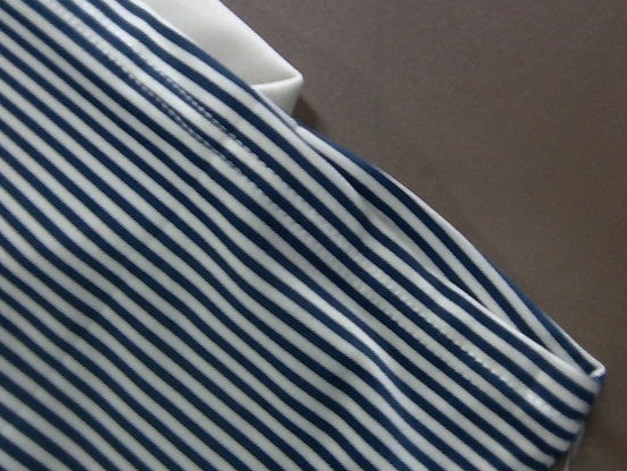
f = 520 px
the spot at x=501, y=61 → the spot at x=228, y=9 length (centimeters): 9.0
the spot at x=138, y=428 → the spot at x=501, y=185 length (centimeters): 13.1
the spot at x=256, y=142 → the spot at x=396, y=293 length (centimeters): 6.2
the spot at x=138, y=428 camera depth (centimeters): 15.3
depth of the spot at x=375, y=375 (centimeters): 15.3
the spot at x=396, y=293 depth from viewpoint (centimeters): 15.8
